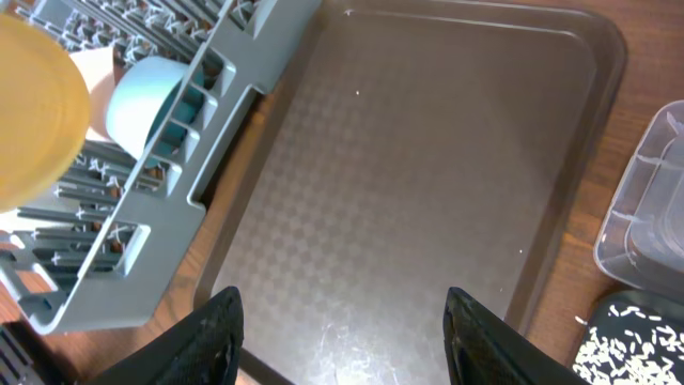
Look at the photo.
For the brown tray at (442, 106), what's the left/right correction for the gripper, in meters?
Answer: 0.09 right
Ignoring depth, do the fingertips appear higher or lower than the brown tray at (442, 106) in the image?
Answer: lower
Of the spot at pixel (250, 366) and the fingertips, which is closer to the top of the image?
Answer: the fingertips
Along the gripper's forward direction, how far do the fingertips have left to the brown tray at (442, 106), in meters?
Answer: 0.25
